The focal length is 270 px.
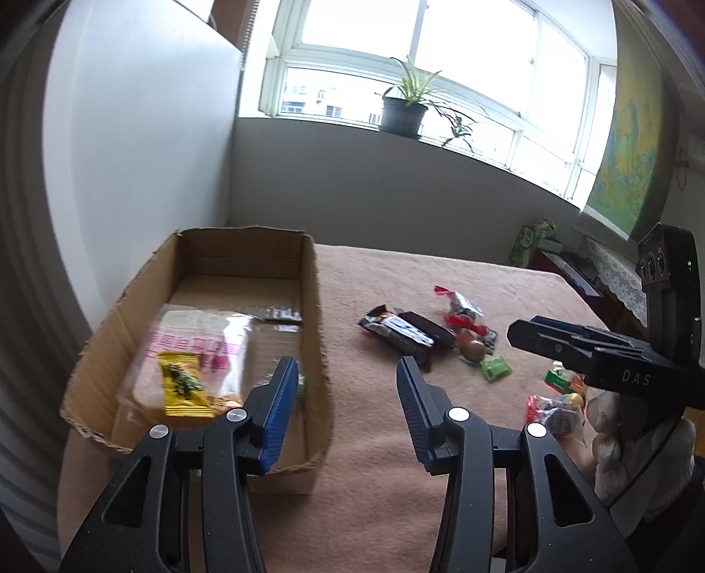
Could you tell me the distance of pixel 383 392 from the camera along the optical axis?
0.217 m

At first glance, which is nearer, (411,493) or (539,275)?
(411,493)

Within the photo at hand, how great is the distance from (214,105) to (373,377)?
609 millimetres

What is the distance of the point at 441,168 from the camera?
771mm

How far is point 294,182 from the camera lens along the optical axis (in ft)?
2.440

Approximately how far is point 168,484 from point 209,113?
2.003ft

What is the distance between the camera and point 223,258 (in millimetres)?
301

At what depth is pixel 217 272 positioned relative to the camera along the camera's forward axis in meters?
0.306

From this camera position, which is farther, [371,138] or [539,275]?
[371,138]

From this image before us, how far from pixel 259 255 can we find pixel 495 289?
374 millimetres

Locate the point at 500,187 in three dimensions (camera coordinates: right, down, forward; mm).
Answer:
(566, -388, 831)

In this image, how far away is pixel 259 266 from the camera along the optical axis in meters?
0.313

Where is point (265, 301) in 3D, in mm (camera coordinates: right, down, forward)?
(-89, 9, 286)

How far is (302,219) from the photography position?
81.6 centimetres

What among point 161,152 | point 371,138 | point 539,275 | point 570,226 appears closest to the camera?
point 161,152

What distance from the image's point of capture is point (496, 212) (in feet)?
2.924

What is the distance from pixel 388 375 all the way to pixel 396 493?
0.109 meters
